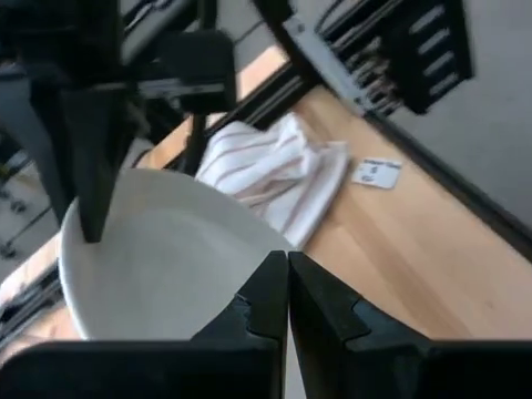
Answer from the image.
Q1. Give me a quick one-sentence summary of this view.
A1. A white, plate-like object is up close by black gripper parts, with a striped white cloth and a small white tag on a light wood surface behind it.

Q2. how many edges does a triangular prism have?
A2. 9

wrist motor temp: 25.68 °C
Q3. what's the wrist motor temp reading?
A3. 25.68 °C

Q4. Say how far the tool tip is from the striped white cloth at x=278, y=172. I need it in centimeters. Tell me briefly.
A4. Distance is 31.4 cm.

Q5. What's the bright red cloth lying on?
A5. The cloth is white with stripes, on a wood surface.

